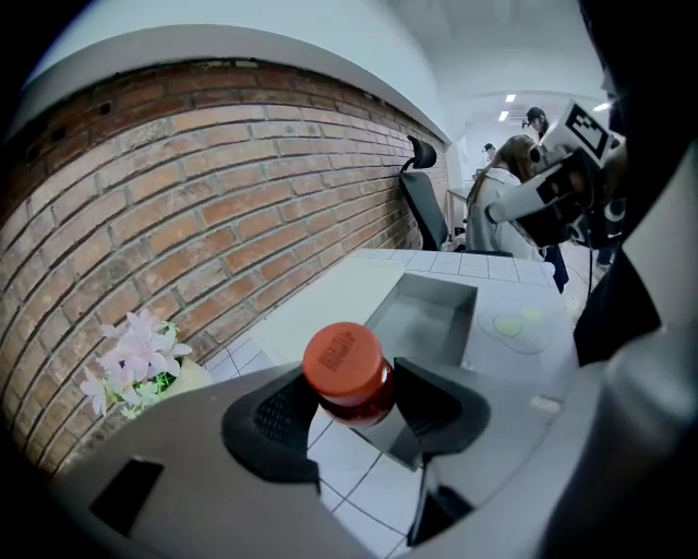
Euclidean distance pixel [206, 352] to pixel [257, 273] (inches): 9.0
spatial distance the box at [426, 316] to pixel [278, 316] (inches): 9.6
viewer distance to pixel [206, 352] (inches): 11.5
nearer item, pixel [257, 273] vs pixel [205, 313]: pixel [205, 313]
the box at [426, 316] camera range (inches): 10.2
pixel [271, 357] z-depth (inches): 6.9
